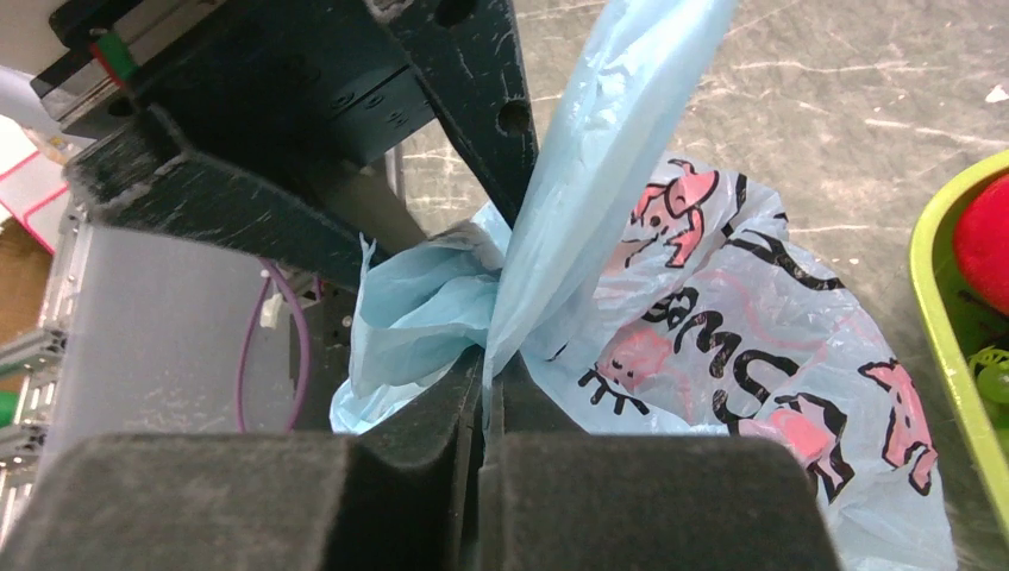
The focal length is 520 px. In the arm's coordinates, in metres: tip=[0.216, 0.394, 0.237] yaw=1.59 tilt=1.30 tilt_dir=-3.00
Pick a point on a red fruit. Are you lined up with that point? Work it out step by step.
Red fruit: at (982, 226)
Where the gripper would land if it went straight down: (494, 347)
Gap right in the image ≈ 0.175 m
Gap up in the image ≈ 0.071 m
Image right, in the arm's axes = (cos(yaw), sin(yaw)) = (cos(1.59), sin(1.59)) = (-0.019, 1.000)
Image up, in the arm's axes = (-sin(yaw), cos(yaw)) = (-1.000, -0.019)
Move = gap right · image right + gap up · image up = 0.175 · (-0.019, 1.000) + 0.071 · (-1.000, -0.019) = (-0.074, 0.174) m
Goal = tip + move = (0.216, 0.394) + (-0.074, 0.174) = (0.142, 0.568) m
Distance to move = √((-0.074)² + 0.174²) = 0.189 m
Lined up (within 0.02 m)? 0.189 ≥ 0.02, so no
